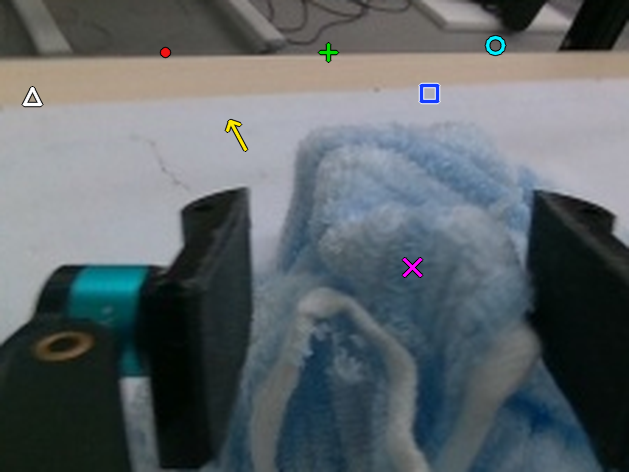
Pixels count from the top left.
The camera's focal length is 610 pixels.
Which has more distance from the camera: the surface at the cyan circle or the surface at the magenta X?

The surface at the cyan circle

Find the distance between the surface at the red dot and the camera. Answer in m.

Around 1.622 m

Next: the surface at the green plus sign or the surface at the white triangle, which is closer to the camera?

The surface at the white triangle

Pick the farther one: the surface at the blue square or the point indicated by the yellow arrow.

The surface at the blue square

